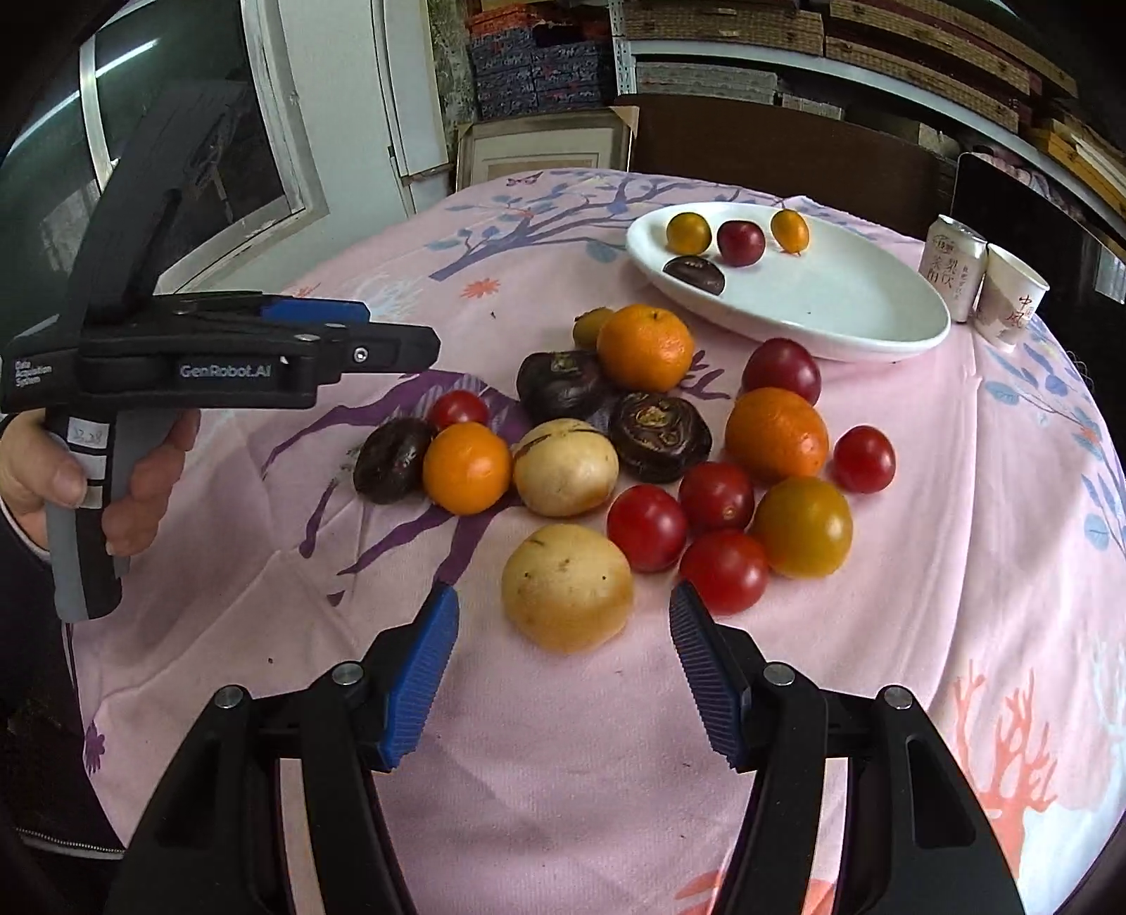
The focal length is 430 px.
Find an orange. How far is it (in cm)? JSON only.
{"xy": [647, 344], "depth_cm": 18.7}
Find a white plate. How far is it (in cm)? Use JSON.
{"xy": [846, 297], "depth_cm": 26.5}
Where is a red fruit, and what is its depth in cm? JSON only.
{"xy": [780, 363], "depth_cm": 17.3}
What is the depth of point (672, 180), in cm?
48.2
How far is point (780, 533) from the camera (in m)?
0.132
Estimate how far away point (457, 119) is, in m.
1.116
